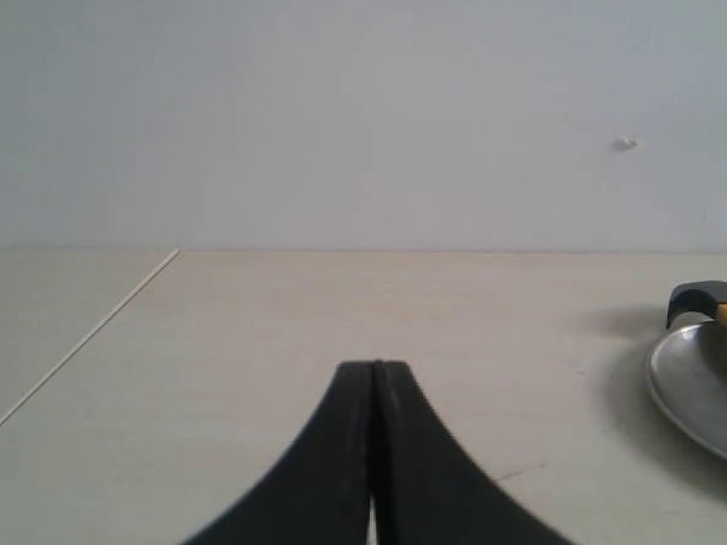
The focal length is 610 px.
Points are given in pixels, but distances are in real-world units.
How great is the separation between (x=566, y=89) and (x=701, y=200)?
7.55 inches

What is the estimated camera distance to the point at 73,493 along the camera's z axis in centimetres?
41.1

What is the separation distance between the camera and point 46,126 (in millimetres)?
695

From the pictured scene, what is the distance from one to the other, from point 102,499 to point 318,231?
1.273 feet

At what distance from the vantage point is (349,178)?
67.8cm

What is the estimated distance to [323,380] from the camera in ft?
1.64

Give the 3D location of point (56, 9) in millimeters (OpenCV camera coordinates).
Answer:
(-315, -271, 623)

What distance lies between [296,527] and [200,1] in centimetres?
62.9

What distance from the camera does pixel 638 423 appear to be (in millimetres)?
426

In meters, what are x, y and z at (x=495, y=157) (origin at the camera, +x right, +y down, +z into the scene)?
(0.141, -0.123, 0.643)

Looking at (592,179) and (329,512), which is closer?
(329,512)

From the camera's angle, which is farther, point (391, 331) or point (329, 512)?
point (391, 331)

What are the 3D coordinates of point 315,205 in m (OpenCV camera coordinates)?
(-0.055, -0.078, 0.702)

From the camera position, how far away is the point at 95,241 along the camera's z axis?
2.535ft

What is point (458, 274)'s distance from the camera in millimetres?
653

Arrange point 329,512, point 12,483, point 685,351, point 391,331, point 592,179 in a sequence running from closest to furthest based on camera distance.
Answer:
1. point 329,512
2. point 12,483
3. point 685,351
4. point 391,331
5. point 592,179

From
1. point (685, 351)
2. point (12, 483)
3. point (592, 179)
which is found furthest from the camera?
point (592, 179)

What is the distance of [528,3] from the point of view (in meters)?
0.56

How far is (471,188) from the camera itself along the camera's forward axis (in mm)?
665

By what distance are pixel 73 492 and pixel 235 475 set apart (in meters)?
0.10

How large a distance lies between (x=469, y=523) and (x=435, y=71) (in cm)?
58.7

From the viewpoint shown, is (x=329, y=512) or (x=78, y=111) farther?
(x=78, y=111)

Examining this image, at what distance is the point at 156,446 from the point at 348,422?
1.292 ft
